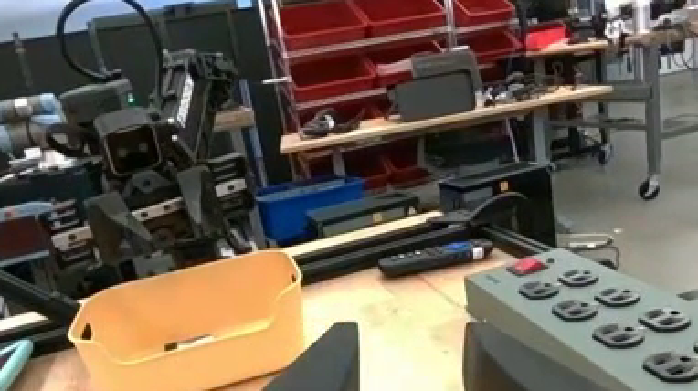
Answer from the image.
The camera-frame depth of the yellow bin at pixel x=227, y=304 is 61.5 cm.
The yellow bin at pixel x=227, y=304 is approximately 18.4 cm in width.
